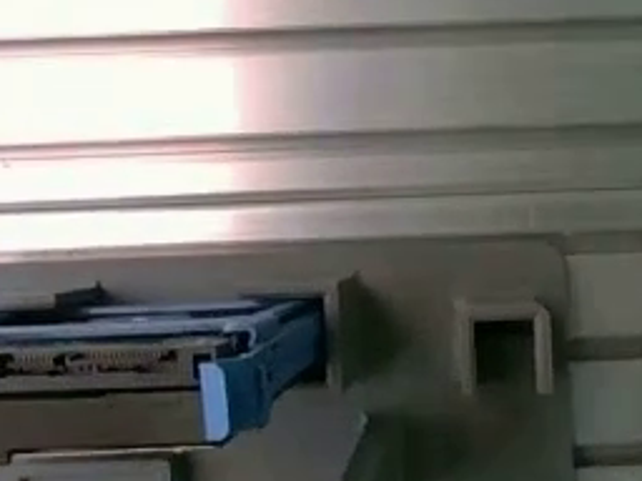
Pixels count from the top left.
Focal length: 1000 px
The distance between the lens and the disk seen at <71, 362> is 22.7 cm.
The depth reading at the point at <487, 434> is 36.1 cm.
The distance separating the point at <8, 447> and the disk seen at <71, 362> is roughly 2.3 cm.
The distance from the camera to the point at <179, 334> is 24.6 cm.
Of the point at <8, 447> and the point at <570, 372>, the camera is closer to the point at <8, 447>.
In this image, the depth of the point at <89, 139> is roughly 38.5 cm.
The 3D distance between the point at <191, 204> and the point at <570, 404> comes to 15.9 cm.
